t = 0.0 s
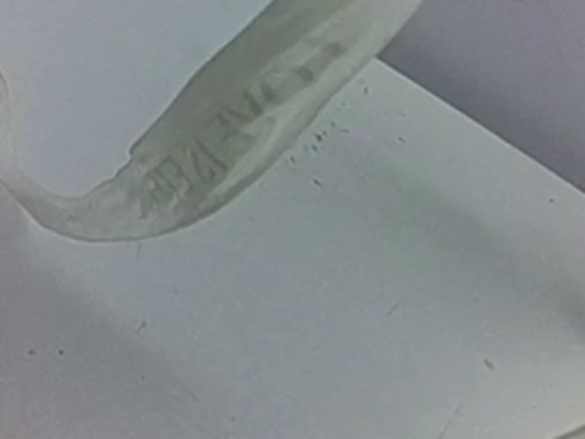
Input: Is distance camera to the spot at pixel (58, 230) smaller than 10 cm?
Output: no
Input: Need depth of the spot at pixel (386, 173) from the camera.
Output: approx. 45.7 cm
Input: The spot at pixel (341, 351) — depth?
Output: approx. 34.9 cm
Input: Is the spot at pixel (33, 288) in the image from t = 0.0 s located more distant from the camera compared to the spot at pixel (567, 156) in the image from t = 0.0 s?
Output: no
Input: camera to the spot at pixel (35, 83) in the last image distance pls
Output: approx. 39.0 cm
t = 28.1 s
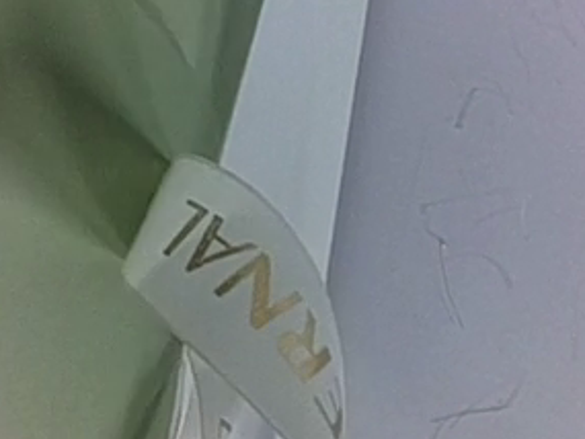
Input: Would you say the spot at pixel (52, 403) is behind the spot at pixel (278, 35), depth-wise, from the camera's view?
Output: no
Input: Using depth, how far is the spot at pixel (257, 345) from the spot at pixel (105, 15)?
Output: approx. 6.6 cm
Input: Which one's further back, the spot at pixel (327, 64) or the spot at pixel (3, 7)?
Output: the spot at pixel (327, 64)
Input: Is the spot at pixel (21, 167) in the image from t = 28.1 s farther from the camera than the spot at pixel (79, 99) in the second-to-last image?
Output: no
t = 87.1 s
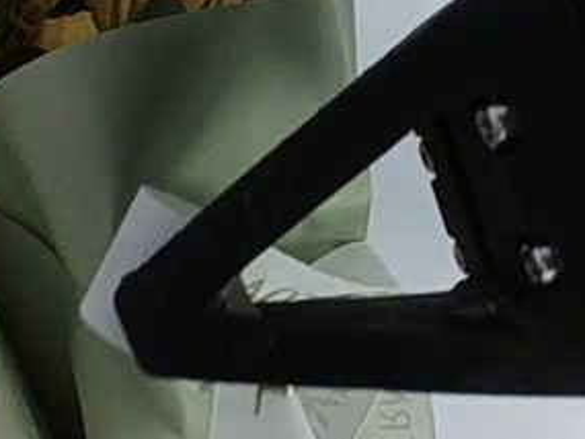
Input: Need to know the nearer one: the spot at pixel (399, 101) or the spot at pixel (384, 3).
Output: the spot at pixel (399, 101)
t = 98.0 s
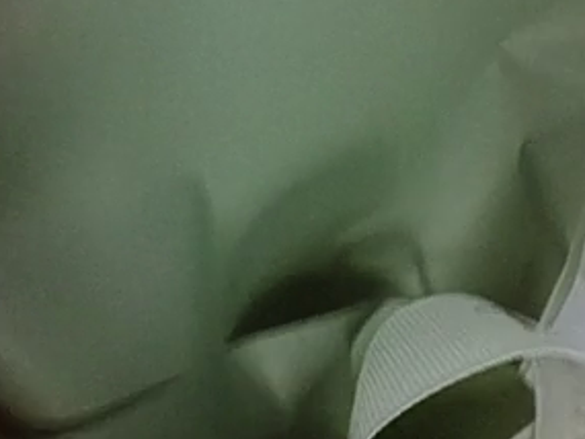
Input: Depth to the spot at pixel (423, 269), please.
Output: approx. 12.1 cm
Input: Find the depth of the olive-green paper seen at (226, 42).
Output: approx. 7.7 cm
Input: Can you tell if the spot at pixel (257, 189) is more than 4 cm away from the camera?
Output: yes
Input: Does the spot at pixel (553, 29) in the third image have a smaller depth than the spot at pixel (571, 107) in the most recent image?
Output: yes
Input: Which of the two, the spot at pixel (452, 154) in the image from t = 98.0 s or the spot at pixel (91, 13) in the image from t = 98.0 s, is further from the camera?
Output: the spot at pixel (452, 154) in the image from t = 98.0 s
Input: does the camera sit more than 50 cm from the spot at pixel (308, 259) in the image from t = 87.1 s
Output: no
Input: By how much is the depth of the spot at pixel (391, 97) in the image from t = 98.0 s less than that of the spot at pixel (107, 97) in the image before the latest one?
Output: 3.3 cm
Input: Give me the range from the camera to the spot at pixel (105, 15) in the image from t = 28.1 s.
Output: approx. 11.9 cm
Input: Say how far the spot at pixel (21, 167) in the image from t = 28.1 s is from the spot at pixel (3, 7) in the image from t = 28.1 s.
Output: approx. 2.9 cm
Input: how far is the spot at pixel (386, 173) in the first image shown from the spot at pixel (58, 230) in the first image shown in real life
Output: approx. 22.5 cm
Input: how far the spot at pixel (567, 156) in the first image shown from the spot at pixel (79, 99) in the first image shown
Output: approx. 40.0 cm
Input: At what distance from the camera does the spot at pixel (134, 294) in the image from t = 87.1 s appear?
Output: approx. 10.6 cm
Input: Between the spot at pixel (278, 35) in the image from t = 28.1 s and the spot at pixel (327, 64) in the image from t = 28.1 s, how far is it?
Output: approx. 14.3 cm
